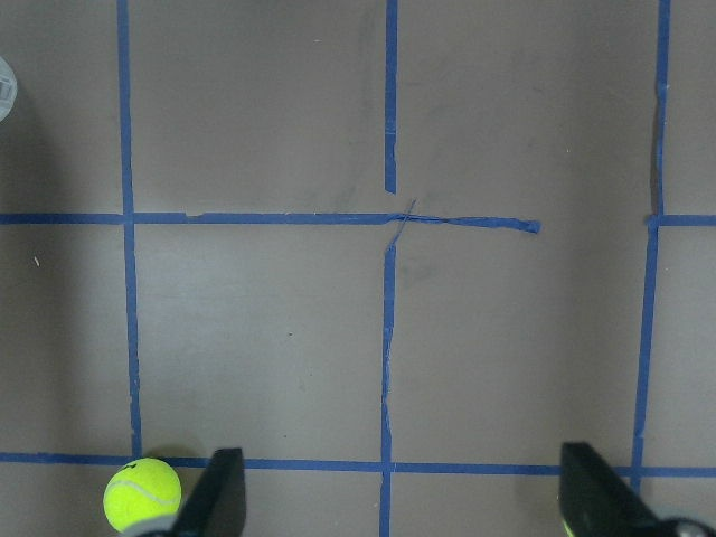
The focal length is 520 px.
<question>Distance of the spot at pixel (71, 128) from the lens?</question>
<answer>47.4 cm</answer>
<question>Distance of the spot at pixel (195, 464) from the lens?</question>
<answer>50.4 cm</answer>
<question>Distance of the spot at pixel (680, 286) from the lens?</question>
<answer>46.9 cm</answer>
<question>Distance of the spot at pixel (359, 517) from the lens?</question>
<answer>50.4 cm</answer>
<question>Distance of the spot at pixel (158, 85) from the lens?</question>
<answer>46.7 cm</answer>
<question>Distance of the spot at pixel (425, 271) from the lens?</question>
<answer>47.6 cm</answer>
